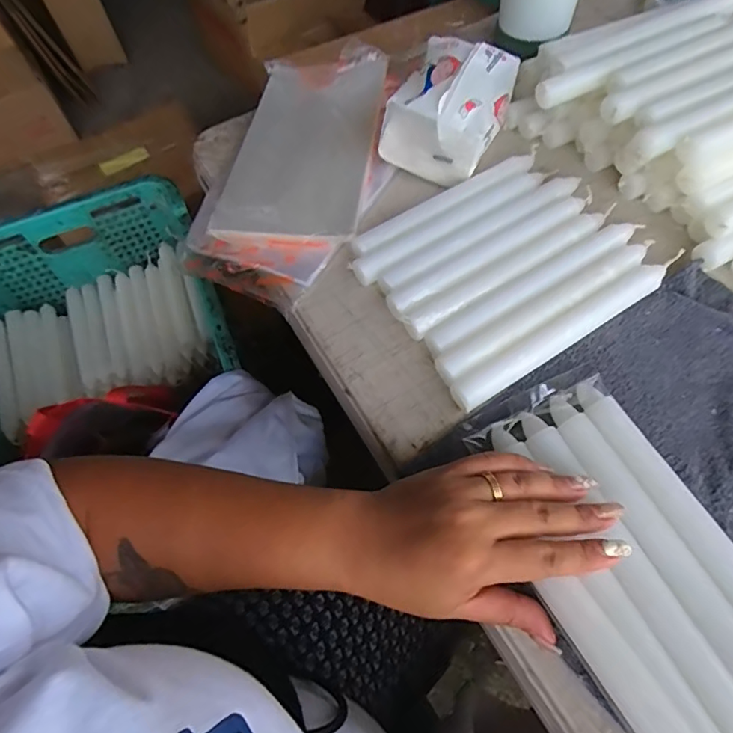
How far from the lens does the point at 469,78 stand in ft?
1.407

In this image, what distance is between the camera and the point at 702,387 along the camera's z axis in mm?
346

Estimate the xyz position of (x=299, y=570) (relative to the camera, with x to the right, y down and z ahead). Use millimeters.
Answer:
(-38, 115, 281)

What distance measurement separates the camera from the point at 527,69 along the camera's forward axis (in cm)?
48.8

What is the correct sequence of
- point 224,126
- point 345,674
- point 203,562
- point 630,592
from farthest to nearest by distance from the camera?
point 224,126
point 345,674
point 203,562
point 630,592

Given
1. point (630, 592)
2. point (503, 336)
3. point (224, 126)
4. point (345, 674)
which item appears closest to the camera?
point (630, 592)

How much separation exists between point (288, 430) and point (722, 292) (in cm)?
39.3

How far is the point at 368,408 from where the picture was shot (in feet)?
1.182

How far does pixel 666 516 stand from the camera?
0.907 feet

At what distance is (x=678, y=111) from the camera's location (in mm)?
388

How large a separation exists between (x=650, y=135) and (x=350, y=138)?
0.260 metres

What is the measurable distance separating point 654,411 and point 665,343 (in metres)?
0.059

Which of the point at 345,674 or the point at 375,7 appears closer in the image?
the point at 345,674

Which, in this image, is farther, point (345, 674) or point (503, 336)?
point (345, 674)

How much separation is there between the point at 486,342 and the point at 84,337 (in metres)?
0.682

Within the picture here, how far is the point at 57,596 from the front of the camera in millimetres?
233

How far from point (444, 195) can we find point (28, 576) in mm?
389

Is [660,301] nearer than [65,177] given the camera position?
Yes

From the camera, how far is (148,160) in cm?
123.0

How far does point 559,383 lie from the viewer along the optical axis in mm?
340

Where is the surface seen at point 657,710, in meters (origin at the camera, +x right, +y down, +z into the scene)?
(0.134, 0.158, 0.230)

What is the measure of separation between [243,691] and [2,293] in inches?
30.98

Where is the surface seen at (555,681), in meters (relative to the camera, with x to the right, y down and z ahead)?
(0.101, 0.169, 0.269)
